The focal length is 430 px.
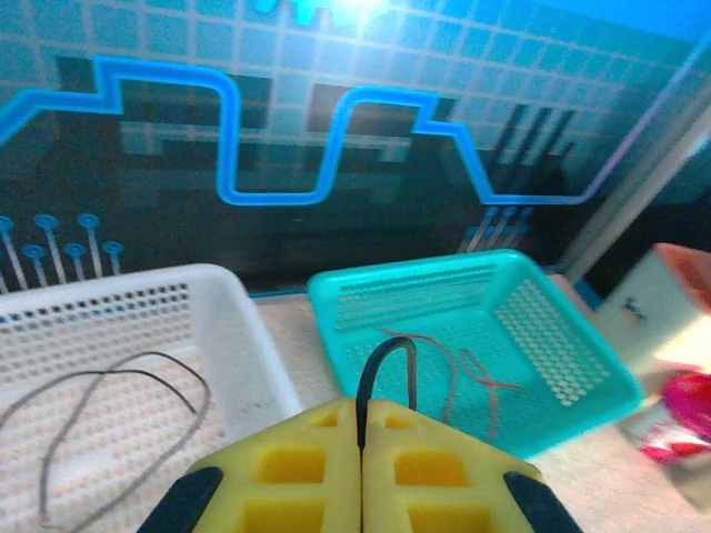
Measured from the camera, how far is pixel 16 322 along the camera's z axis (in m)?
0.39

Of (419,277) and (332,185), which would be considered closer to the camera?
(332,185)

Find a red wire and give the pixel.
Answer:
(467,368)

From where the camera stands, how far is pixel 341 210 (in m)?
0.56

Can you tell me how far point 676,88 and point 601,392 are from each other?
435 millimetres

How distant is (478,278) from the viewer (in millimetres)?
632

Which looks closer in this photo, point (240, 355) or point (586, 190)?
point (240, 355)

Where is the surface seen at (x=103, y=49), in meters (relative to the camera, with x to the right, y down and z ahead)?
(-0.202, -0.174, 0.343)

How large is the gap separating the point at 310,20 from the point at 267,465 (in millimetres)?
402

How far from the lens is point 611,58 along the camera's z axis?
1.726 ft

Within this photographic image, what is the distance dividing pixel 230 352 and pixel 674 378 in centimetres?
54.1

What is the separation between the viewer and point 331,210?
55.1cm

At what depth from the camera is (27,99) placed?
34.9cm

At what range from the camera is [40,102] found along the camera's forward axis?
354 millimetres

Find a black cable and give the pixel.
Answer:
[387,343]

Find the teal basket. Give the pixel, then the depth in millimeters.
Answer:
(554, 368), 587 millimeters

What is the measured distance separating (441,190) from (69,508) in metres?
0.53

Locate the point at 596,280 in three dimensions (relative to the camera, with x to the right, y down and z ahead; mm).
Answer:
(456, 28, 815)

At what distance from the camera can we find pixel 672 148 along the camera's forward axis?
65.7 centimetres

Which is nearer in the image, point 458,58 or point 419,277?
point 458,58
